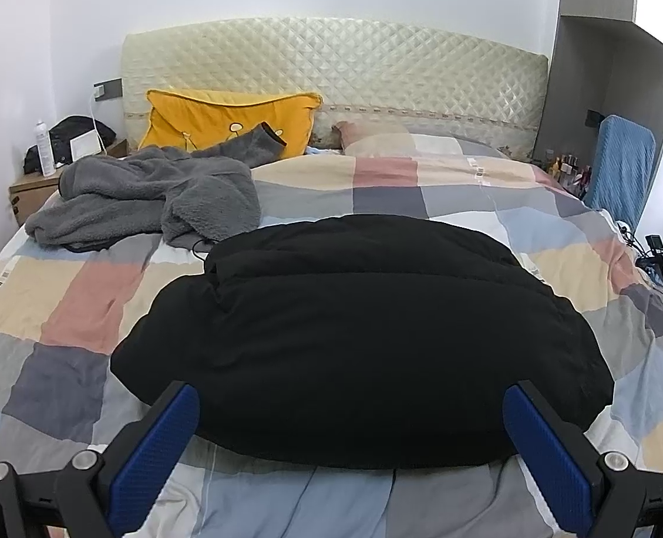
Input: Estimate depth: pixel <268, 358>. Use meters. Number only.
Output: 0.296
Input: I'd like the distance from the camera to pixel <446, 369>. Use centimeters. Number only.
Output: 29.8
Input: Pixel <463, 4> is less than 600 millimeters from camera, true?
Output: No
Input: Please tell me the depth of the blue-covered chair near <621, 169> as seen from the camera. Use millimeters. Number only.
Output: 1011
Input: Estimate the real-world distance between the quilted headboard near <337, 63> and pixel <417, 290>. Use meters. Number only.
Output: 1.157
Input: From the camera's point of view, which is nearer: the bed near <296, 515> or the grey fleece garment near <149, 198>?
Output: bed
